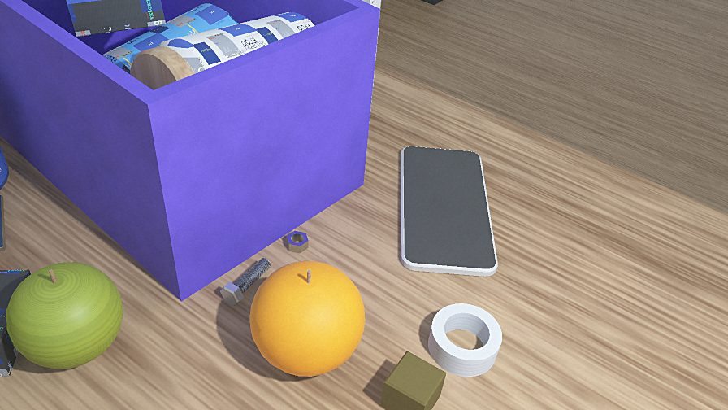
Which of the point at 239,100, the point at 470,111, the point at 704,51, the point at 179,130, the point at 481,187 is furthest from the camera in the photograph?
the point at 704,51

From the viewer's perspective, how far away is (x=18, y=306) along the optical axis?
0.39 meters

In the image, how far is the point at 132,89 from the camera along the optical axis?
37.5 cm

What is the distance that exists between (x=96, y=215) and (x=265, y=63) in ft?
0.69

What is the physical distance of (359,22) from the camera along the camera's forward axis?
0.47 m

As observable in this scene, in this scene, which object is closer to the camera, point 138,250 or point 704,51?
point 138,250

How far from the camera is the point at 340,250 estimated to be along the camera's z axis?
0.53 meters

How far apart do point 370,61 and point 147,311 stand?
25.2 centimetres

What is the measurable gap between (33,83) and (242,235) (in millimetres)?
190

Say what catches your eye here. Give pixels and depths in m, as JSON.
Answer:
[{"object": "nut", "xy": [297, 237], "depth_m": 0.530}, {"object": "bolt", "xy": [244, 282], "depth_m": 0.480}, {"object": "cube", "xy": [412, 385], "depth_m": 0.403}]

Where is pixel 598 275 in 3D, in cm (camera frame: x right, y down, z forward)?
(19.2, 5.8, 52.9)

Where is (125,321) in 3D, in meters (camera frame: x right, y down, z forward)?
(-0.169, 0.083, 0.459)

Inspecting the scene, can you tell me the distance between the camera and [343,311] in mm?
403

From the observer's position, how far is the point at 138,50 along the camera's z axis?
0.48 meters

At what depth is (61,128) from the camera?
0.48m

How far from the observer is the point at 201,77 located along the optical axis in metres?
0.39

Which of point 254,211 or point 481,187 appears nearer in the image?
point 254,211

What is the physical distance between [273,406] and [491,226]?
24.2cm
